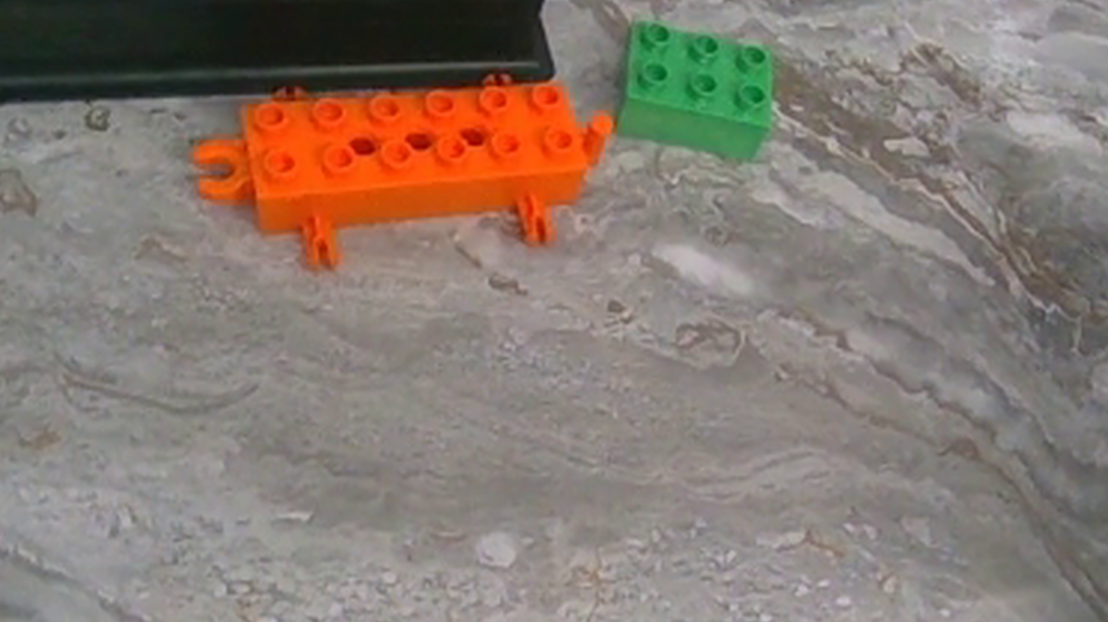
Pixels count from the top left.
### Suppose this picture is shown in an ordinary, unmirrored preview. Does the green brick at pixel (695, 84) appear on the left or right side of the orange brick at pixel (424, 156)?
Right.

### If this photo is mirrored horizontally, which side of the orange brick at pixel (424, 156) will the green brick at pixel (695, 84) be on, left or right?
Left.

